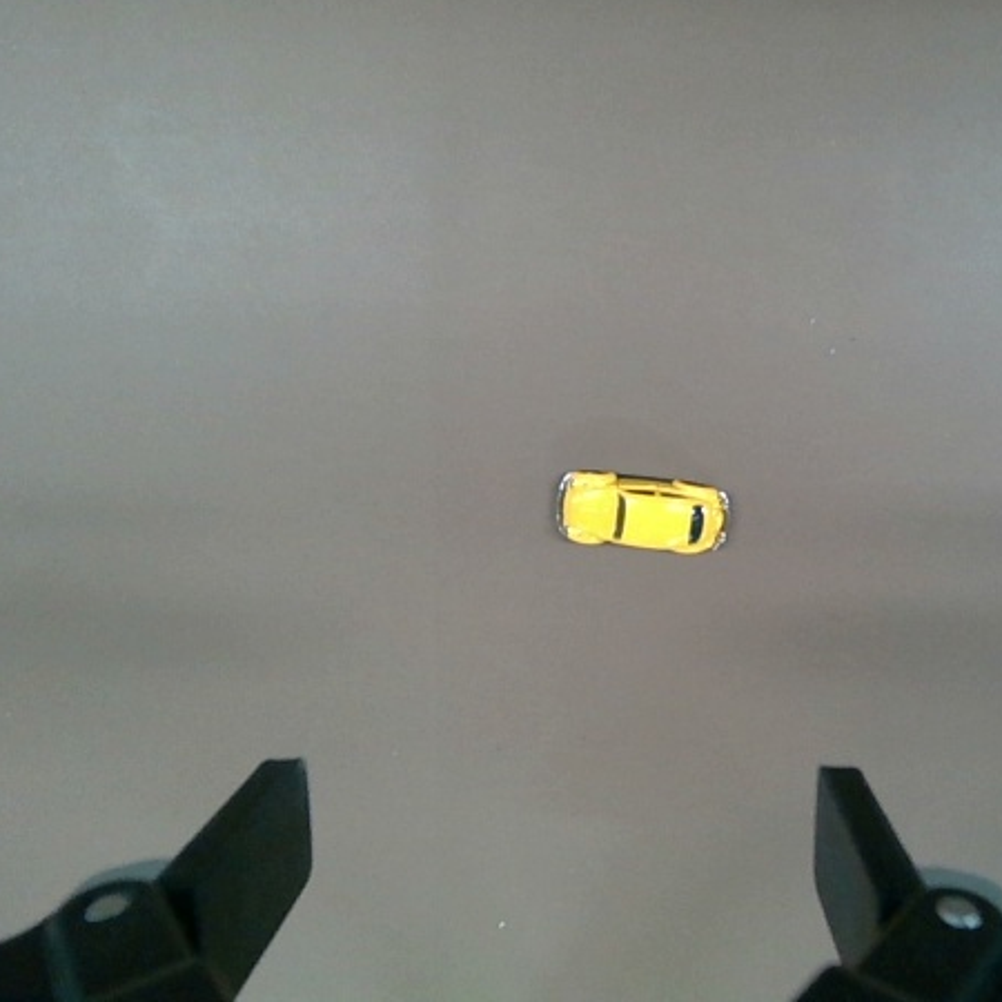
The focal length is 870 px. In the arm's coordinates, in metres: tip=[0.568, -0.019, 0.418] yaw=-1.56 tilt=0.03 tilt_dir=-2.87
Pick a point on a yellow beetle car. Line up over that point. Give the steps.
Yellow beetle car: at (604, 506)
Where the gripper would land: (599, 466)
Gap right in the image: about 0.004 m
Gap up in the image: about -0.021 m
Image right, in the arm's axes = (cos(yaw), sin(yaw)) = (cos(-1.56), sin(-1.56)) = (0.011, -1.000)
Image up, in the arm's axes = (-sin(yaw), cos(yaw)) = (1.000, 0.011)
Move = gap right * image right + gap up * image up = 0.004 * (0.011, -1.000) + (-0.021) * (1.000, 0.011) = (-0.021, -0.004) m
Goal = tip + move = (0.568, -0.019) + (-0.021, -0.004) = (0.547, -0.023) m
Distance to move = sqrt((-0.021)^2 + (-0.004)^2) = 0.021 m
Lined up before the move (within 0.02 m)? 0.021 >= 0.02, so no
